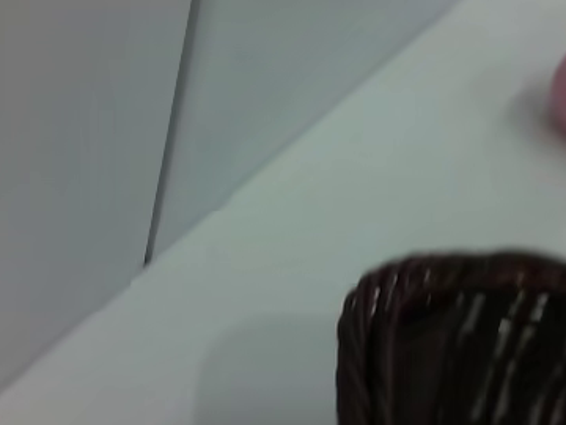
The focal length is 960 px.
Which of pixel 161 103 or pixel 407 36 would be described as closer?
pixel 161 103

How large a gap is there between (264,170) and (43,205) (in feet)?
0.566

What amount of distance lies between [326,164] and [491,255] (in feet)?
0.532

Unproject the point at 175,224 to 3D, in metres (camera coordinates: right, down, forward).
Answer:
(-0.046, 0.005, 0.407)

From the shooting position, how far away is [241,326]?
401mm

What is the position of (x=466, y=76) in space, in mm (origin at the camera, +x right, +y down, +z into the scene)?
(101, -75, 536)

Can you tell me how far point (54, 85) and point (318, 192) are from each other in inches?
8.24

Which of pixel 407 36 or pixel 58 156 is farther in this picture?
pixel 407 36

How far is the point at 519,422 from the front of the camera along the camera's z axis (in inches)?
14.44

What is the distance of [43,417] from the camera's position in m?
0.357

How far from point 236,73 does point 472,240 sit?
15.6cm

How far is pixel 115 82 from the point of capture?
0.964ft

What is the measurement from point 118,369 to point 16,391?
0.040 m

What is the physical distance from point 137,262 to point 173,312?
26mm

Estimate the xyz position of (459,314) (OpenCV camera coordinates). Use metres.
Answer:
(0.058, 0.034, 0.324)

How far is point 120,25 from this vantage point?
27.8cm

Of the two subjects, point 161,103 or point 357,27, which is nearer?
point 161,103

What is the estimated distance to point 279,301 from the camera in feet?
1.357

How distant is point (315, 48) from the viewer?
0.424 m

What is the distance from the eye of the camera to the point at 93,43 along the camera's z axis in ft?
0.890

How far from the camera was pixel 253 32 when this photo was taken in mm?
359
